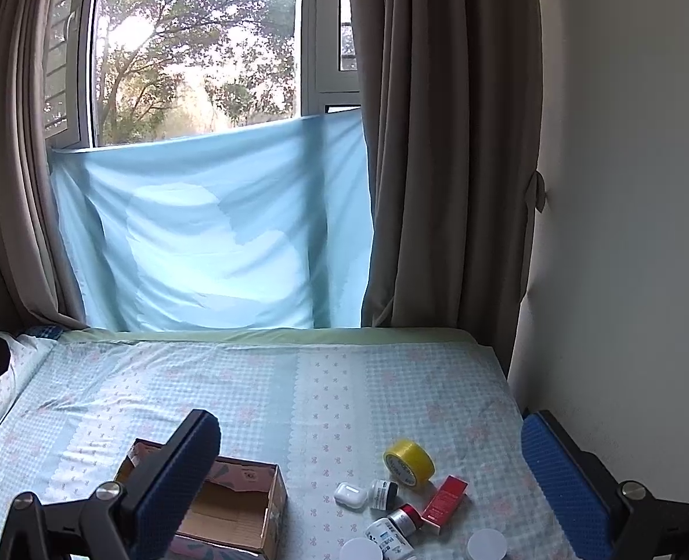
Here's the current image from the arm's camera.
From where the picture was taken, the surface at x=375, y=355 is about 37.7 in away.
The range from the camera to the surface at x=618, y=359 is 22.0 in.
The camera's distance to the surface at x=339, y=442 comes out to 27.7 in.
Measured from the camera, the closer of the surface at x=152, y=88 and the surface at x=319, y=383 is the surface at x=319, y=383.
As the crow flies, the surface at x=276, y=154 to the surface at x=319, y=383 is 28.3 in.
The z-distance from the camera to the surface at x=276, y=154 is 43.0 in.
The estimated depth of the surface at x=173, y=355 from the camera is 38.4 in.
